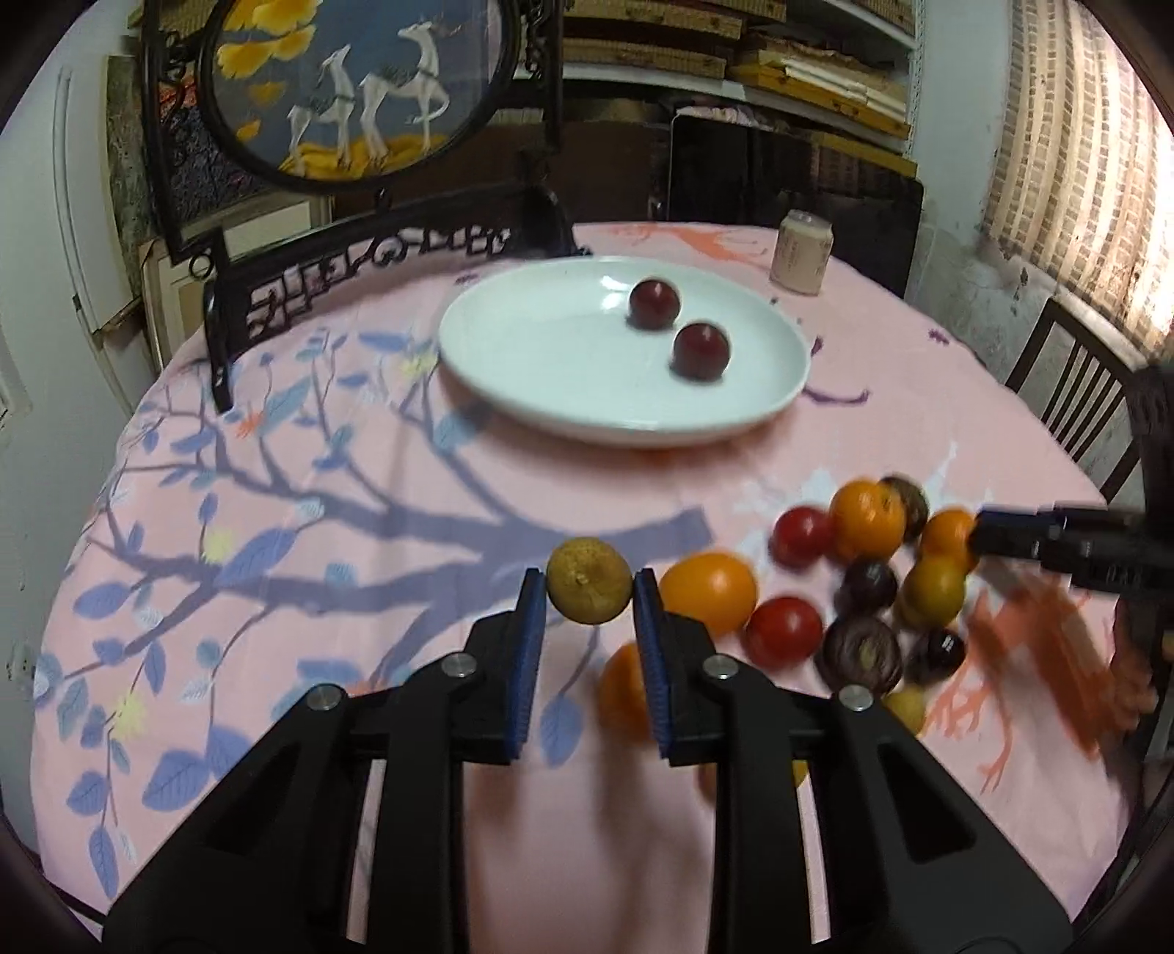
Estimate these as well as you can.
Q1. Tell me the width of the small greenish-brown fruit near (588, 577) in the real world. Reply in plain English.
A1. The span of the small greenish-brown fruit near (588, 577) from edge to edge is 0.9 in.

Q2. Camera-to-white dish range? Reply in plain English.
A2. The white dish is at a depth of 12.9 in.

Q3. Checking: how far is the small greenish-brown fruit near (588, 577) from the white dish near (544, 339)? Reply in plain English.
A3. The real-world distance between the small greenish-brown fruit near (588, 577) and the white dish near (544, 339) is approximately 9.8 in.

